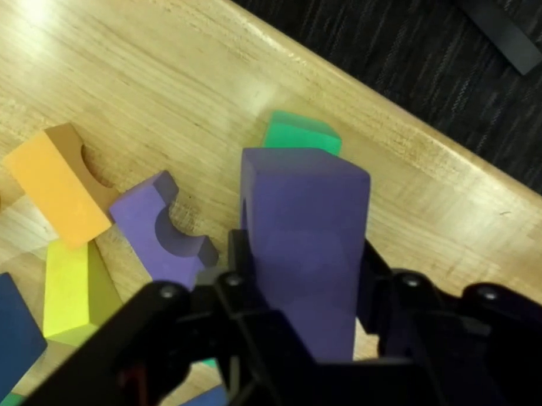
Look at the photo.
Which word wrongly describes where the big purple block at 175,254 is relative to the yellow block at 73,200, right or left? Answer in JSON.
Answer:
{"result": "left"}
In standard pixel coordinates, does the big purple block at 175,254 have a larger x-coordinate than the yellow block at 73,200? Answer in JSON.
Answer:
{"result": "yes"}
